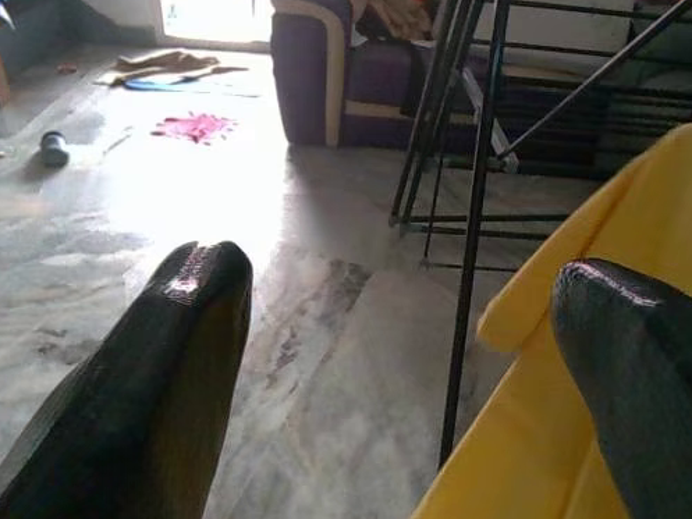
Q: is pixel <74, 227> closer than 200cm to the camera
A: Yes
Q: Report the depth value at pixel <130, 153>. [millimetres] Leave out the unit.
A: 1688
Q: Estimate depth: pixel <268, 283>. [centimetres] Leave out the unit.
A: 126.4
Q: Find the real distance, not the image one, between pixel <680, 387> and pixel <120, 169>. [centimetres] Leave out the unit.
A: 171.1
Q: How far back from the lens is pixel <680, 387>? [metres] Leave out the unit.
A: 0.065
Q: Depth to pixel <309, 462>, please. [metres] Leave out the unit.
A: 0.923
